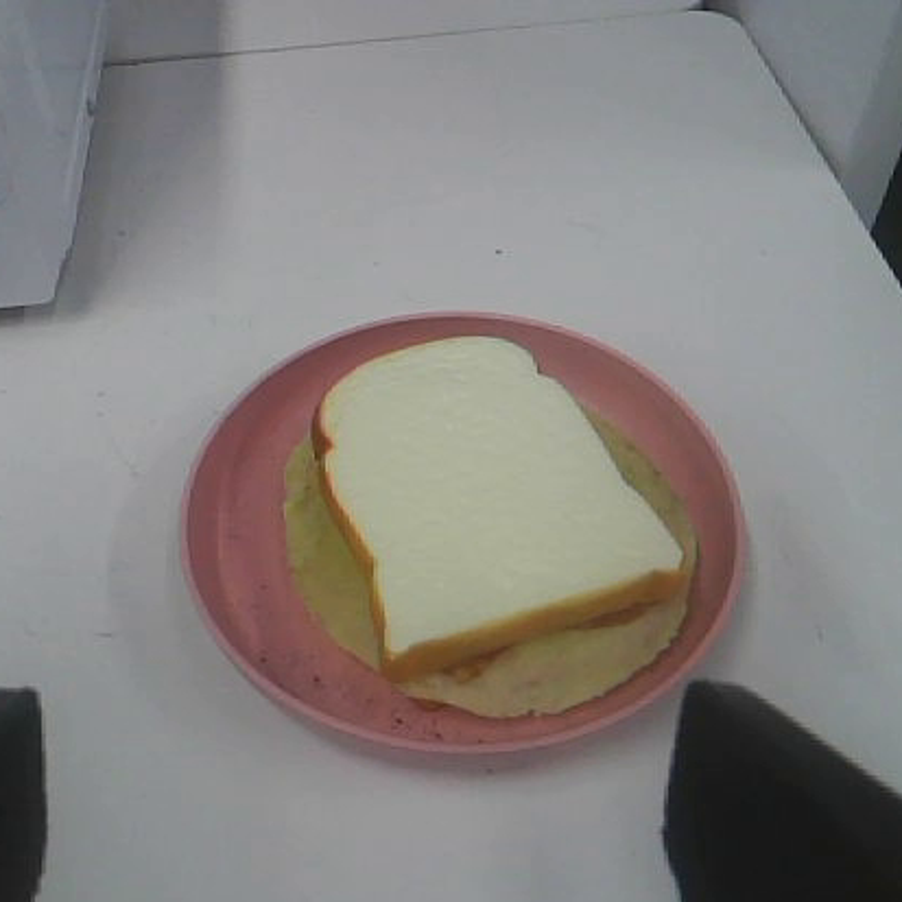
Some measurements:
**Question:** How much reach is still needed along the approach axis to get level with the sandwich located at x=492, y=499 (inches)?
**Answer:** about 9.9 in

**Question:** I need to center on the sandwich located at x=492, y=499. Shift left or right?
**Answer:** right

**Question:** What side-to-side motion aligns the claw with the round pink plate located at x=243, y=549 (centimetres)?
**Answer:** 3.9 cm left

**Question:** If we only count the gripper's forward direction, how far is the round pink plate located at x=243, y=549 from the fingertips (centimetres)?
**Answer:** about 29.1 cm

